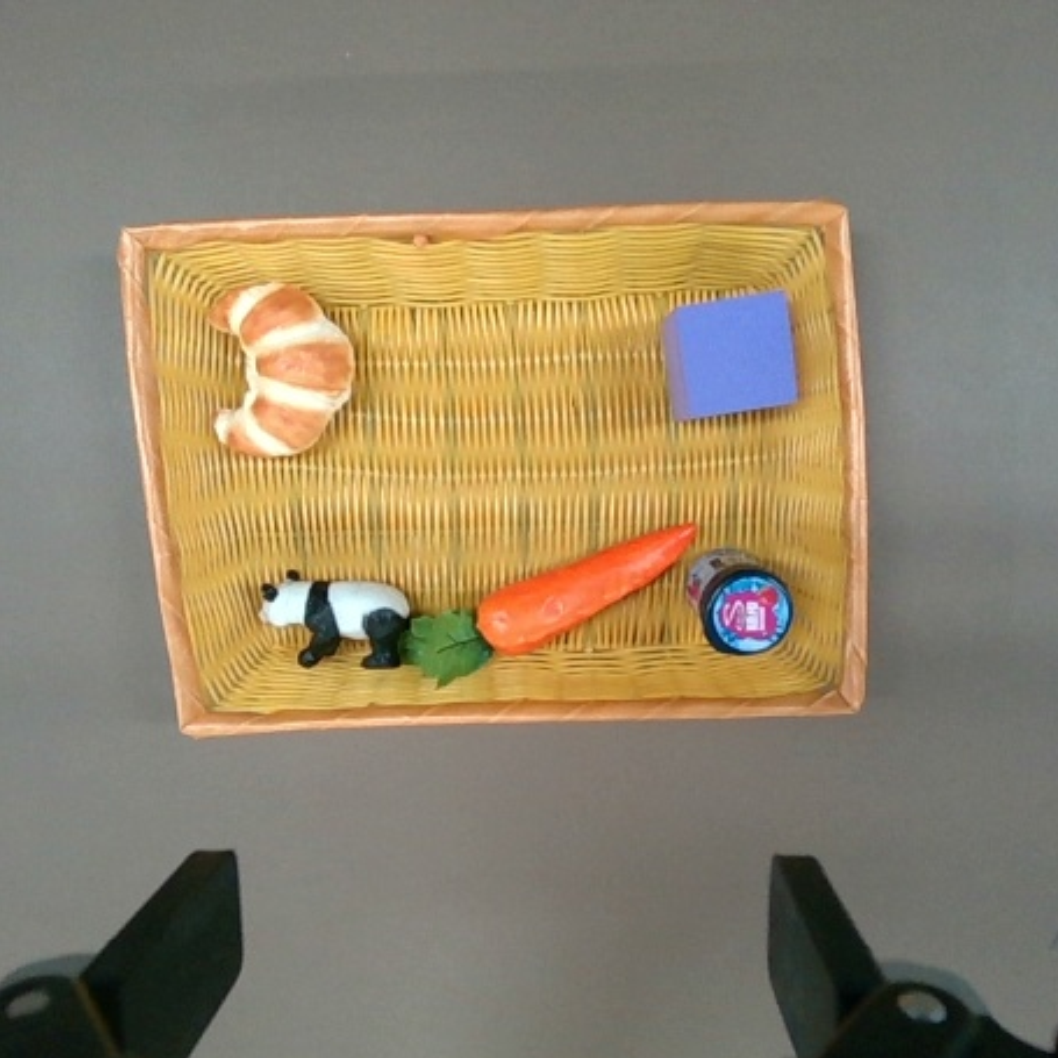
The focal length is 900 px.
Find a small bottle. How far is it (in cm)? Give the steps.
Location: (742, 603)
Opposite edges: (700, 618), (783, 581)
Span in pixels = √((783 − 700)² + (618 − 581)²) = 91 px
Physical span ≈ 4.8 cm
Distance = focal length × physical span / span in pixels = 900 × 4.8 / 91 = 47.5 cm
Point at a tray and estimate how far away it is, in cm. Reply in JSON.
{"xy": [503, 442], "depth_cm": 55.2}
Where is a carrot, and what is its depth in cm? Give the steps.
Location: (535, 610)
Opposite edges: (481, 632), (677, 558)
Span in pixels = √((677 − 481)² + (632 − 558)²) = 210 px
Physical span ≈ 12.4 cm
Distance = focal length × physical span / span in pixels = 900 × 12.4 / 210 = 53.1 cm
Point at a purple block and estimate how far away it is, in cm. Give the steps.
Location: (731, 359)
Opposite edges: (668, 364), (792, 346)
Span in pixels = √((792 − 668)² + (364 − 346)²) = 125 px
Physical span ≈ 6.7 cm
Distance = focal length × physical span / span in pixels = 900 × 6.7 / 125 = 48.2 cm
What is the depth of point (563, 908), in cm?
59.3
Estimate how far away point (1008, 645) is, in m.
0.57
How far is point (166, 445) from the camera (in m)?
0.50
